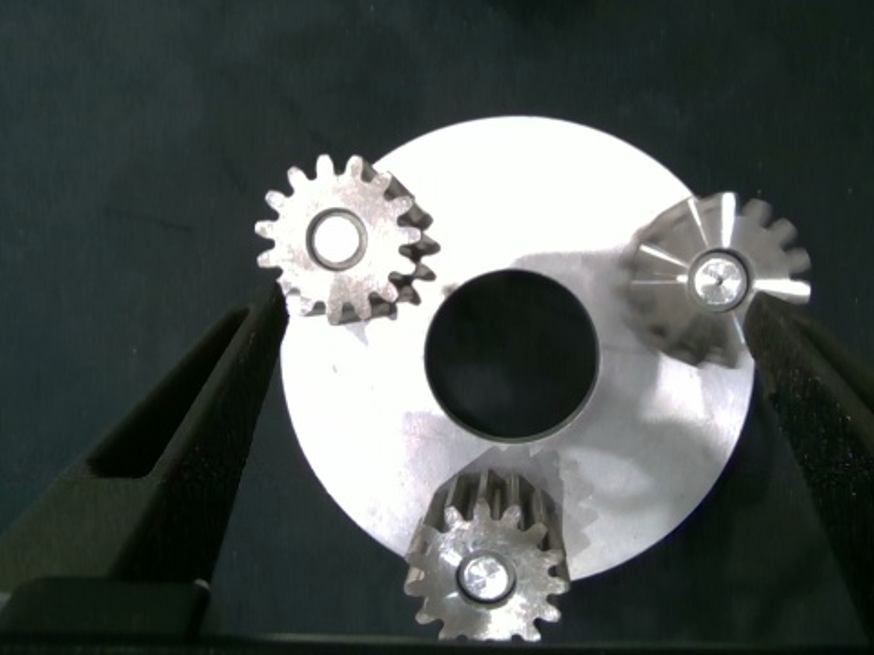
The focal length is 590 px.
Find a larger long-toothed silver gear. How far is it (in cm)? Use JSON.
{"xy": [488, 566], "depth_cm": 14.9}
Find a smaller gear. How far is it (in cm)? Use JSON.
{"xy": [714, 255], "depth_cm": 13.3}
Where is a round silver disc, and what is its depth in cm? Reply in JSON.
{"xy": [536, 190], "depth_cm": 16.9}
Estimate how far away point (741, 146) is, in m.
0.170
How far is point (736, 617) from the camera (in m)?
0.178
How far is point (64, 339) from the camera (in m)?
0.188
